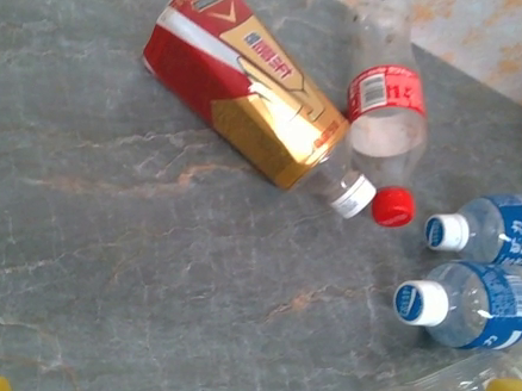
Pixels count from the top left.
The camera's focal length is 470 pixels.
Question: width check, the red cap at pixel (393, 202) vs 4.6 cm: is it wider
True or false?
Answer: false

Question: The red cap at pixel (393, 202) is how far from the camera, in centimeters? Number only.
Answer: 33.5

